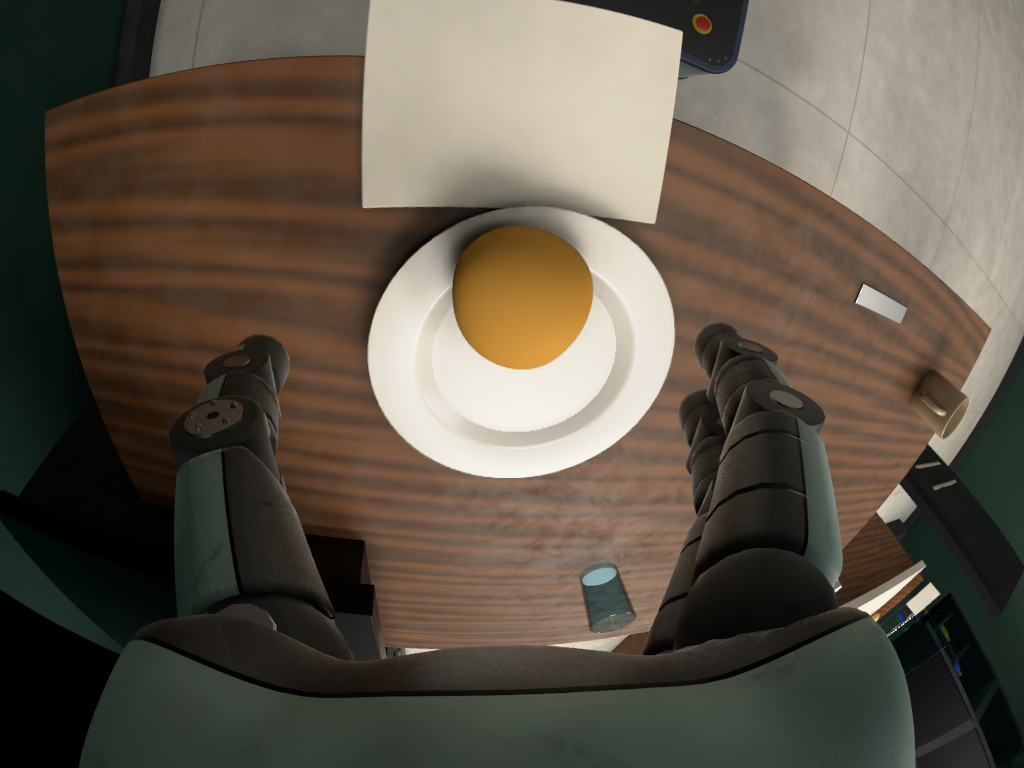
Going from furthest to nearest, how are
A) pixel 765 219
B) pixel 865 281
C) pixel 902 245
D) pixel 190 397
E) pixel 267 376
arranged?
pixel 902 245
pixel 865 281
pixel 190 397
pixel 765 219
pixel 267 376

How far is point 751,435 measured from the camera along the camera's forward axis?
0.077m

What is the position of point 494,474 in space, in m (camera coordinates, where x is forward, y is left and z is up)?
(0.401, 0.017, -0.089)

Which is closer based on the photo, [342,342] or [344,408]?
[342,342]

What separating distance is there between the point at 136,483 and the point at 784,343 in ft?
2.668

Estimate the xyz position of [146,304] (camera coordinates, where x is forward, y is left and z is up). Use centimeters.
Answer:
(26.5, 32.9, 7.2)

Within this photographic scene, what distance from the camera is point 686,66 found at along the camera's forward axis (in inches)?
25.25

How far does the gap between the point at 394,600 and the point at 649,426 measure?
1.521 ft

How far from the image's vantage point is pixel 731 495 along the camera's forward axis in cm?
6.3

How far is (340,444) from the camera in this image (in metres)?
0.379

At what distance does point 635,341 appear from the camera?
33.8cm

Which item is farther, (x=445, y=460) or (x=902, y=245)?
(x=902, y=245)

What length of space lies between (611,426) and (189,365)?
1.346 feet

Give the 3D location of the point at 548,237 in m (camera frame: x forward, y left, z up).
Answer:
(0.253, -0.023, 0.094)

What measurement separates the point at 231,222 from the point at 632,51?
1.045 feet

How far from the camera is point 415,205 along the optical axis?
265mm

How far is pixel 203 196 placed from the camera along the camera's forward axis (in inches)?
9.08

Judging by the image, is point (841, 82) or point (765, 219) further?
point (841, 82)

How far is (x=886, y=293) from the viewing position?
14.19 inches

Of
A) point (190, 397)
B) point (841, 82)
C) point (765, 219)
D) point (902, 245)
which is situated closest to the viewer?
point (765, 219)

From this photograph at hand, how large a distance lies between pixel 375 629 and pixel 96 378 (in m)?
0.425

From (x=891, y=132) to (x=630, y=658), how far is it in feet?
6.354

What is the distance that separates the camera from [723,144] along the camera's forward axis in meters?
0.261
